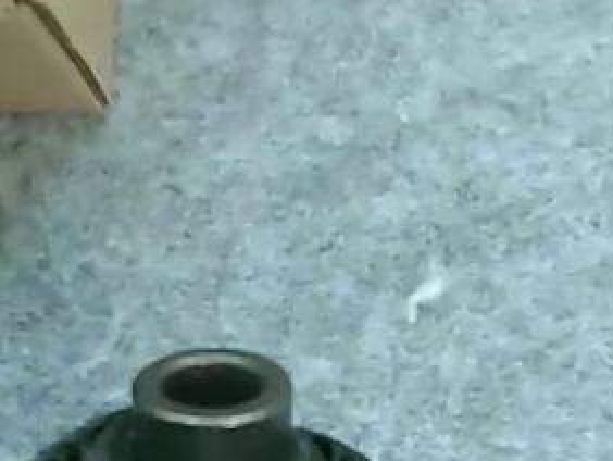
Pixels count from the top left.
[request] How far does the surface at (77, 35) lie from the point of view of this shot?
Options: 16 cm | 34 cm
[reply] 16 cm
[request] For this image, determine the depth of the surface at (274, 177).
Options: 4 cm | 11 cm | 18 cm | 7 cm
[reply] 18 cm
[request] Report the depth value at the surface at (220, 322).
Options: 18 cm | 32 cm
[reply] 18 cm
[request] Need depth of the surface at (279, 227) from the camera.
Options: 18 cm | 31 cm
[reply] 18 cm
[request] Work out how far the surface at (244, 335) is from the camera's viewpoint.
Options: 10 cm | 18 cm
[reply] 18 cm
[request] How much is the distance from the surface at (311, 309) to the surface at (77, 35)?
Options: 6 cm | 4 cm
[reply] 6 cm
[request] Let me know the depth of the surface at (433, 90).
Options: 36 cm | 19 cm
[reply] 19 cm
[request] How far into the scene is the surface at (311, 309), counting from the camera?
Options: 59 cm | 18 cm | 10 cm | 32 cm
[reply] 18 cm
